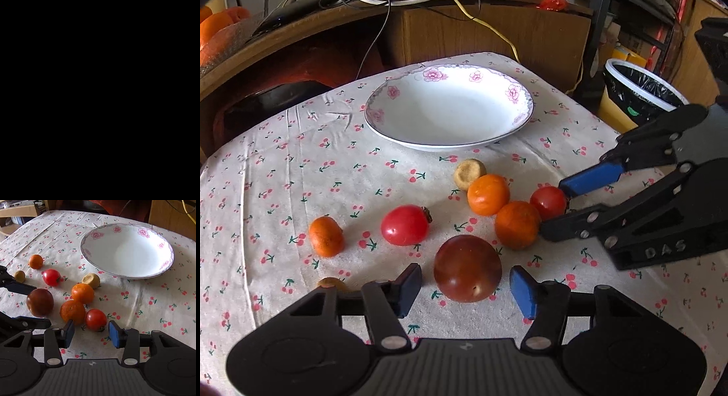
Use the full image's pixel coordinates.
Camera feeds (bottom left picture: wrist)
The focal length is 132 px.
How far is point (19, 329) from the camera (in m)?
0.124
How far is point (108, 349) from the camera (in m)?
0.157
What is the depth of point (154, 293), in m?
0.199
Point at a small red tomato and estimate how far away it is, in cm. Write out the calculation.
Pixel: (96, 320)
Edge pixels: (93, 331), (98, 309)
Size in the image = sqrt((98 - 93)**2 + (331 - 309)**2) = 23 px
Actual size ~ 2.8 cm
Depth = focal length * actual size / size in the image = 132 * 2.8 / 23 = 16.1 cm
